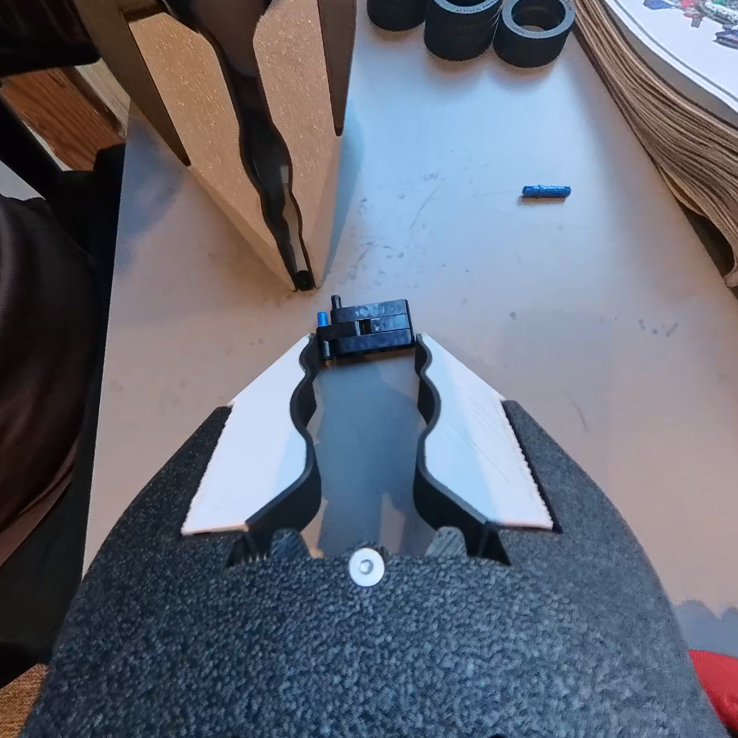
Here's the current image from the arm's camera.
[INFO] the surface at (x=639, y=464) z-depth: 13.5 centimeters
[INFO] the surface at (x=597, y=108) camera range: 18.1 centimeters
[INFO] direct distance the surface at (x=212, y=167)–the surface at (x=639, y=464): 21.9 centimeters
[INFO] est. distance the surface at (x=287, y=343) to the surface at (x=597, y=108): 22.5 centimeters
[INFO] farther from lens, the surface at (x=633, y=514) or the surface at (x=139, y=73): the surface at (x=633, y=514)
